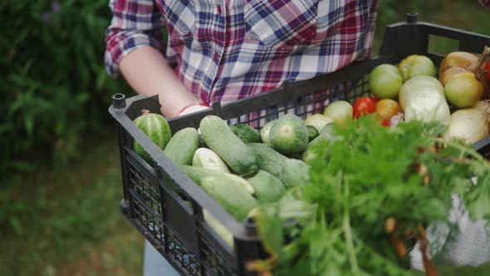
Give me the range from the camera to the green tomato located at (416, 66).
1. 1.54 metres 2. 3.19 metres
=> 1
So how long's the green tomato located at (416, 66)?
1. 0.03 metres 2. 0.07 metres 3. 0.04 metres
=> 2
